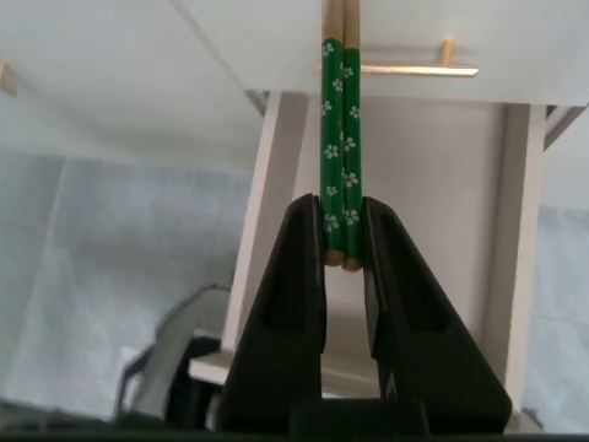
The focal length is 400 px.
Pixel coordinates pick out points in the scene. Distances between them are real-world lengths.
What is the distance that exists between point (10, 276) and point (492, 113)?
128.3 cm

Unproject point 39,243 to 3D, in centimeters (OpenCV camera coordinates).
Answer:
(-76.0, 6.8, 122.4)

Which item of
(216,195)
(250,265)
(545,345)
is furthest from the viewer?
(216,195)

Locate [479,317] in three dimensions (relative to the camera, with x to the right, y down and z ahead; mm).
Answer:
(269, 140, 571)

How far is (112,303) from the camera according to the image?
117.4 centimetres

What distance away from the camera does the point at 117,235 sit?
3.899 feet

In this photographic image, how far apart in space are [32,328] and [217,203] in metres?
0.708

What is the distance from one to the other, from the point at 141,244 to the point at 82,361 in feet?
1.290

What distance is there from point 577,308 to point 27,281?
1.446m

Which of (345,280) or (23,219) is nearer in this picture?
(345,280)

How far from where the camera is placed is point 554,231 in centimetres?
87.2

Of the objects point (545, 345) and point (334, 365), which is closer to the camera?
point (334, 365)

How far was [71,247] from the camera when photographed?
1.227m

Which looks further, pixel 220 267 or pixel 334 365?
pixel 220 267

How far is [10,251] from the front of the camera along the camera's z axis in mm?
1145

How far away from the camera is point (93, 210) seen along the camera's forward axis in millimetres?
1219

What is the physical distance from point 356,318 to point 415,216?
7.21 inches

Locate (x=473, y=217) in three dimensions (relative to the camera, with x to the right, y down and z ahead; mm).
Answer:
(272, -5, 599)

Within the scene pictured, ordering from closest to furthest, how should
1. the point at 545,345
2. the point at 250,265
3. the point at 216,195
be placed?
the point at 250,265 → the point at 545,345 → the point at 216,195

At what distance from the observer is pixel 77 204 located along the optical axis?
4.055ft

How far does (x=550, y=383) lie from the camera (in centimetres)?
79.4

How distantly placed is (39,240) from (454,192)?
1182 mm

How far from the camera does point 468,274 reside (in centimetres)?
58.7
